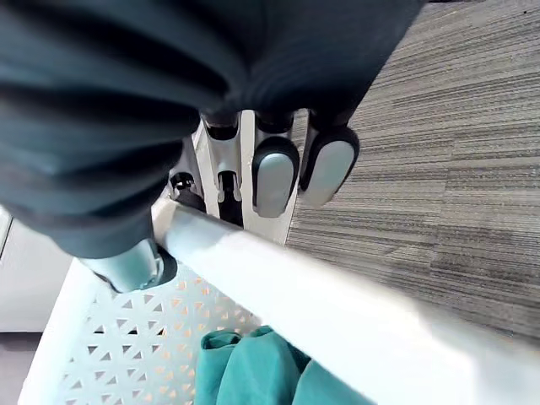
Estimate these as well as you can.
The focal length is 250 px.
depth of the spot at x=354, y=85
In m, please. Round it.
~0.07 meters
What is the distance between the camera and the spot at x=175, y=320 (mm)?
~153 millimeters
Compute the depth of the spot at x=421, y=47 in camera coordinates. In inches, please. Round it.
~25 inches
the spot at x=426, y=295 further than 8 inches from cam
yes
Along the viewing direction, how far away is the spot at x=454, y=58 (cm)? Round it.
~57 centimeters
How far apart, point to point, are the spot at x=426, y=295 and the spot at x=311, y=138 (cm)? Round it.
~53 centimeters
